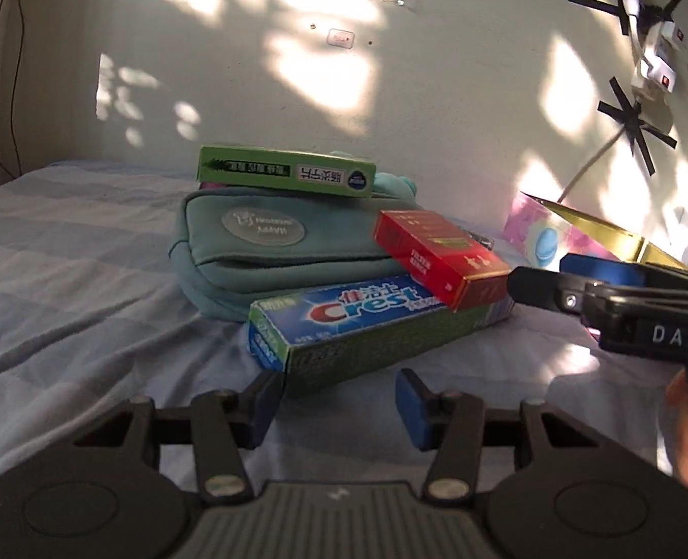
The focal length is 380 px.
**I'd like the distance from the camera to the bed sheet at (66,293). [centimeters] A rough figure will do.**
about 20 centimeters

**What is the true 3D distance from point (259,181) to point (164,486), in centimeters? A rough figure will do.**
about 22 centimeters

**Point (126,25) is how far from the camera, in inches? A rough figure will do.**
about 15 inches

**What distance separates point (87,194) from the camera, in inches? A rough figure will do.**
about 14 inches

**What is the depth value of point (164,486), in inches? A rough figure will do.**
about 2 inches

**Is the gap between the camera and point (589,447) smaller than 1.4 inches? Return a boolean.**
false

